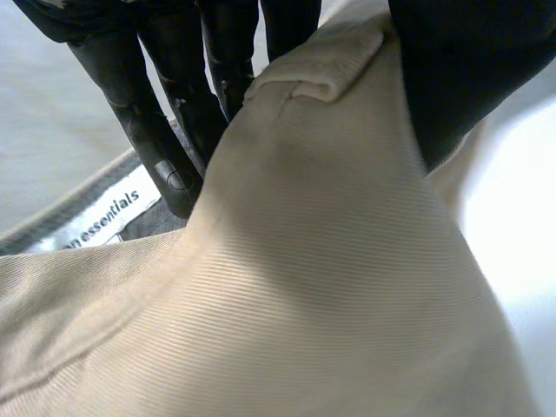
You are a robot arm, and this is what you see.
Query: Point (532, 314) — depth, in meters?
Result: Around 0.443 meters
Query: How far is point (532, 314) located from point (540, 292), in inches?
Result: Around 1.5 inches
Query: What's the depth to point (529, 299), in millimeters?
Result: Around 460 millimeters
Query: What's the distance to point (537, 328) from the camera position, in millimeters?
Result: Around 427 millimeters
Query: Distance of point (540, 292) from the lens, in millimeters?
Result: Around 457 millimeters
